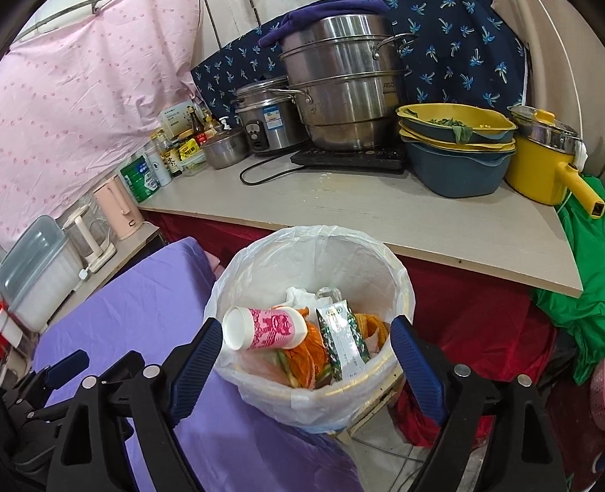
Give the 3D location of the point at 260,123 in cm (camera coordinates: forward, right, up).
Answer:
(68.7, -13.2, 38.1)

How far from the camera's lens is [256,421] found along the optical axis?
0.237 m

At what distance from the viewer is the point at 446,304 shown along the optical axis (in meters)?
0.440

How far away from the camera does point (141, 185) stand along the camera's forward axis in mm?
873

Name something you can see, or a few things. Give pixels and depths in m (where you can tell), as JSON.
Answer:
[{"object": "purple-covered table", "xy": [154, 306], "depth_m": 0.396}, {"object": "counter", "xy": [383, 212], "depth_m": 0.386}, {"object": "green-and-white packet", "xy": [342, 342], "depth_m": 0.309}, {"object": "yellow pot", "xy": [545, 159]}, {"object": "pink-and-white cup", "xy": [264, 326], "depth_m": 0.260}, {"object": "steel steamer pot", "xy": [344, 77], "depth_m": 0.389}]

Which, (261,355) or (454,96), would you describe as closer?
(261,355)

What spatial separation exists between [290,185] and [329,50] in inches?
12.45

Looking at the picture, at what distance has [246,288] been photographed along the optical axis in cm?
36.2

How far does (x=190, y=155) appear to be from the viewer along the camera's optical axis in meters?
0.991

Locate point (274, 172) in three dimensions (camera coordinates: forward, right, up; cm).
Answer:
(64.9, -7.7, 20.1)

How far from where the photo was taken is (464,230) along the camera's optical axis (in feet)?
1.000

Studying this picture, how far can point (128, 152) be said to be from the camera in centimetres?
88.3

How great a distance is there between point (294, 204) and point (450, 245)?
0.977ft

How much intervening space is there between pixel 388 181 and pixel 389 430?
84.4 cm

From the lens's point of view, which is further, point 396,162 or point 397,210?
point 396,162

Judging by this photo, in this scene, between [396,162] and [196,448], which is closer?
[196,448]

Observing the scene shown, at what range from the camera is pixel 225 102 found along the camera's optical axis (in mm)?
1062

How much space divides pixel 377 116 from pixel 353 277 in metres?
0.334
